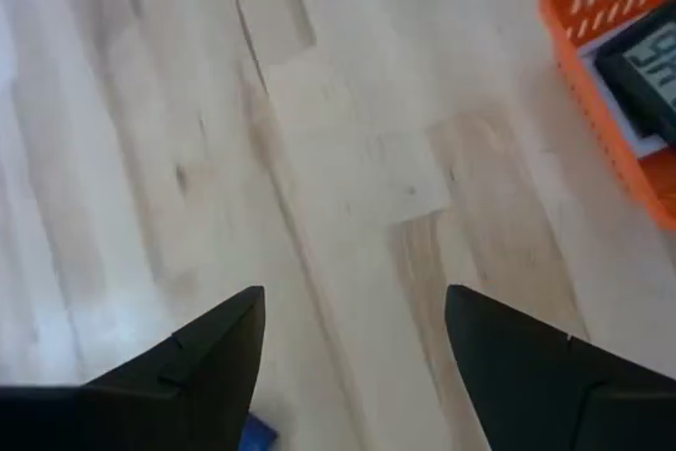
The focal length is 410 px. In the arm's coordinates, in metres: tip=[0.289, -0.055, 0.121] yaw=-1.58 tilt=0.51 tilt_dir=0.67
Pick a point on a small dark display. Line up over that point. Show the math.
Small dark display: at (664, 69)
Spot straight below the gripper: (413, 271)
Gap right in the picture ≈ 0.112 m
Gap up in the picture ≈ 0.091 m
Picture right, in the arm's axes = (cos(yaw), sin(yaw)) = (cos(-1.58), sin(-1.58)) = (-0.009, -1.000)
Picture up, in the arm's axes = (-sin(yaw), cos(yaw)) = (1.000, -0.009)
Move = gap right × picture right + gap up × picture up = 0.112 × (-0.009, -1.000) + 0.091 × (1.000, -0.009) = (0.090, -0.113) m
Target = tip + move = (0.289, -0.055) + (0.090, -0.113) = (0.379, -0.168) m
Length of the move = √(0.090² + (-0.113)²) = 0.144 m
Lined up before the move (within 0.02 m)? 0.144 ≥ 0.02, so no
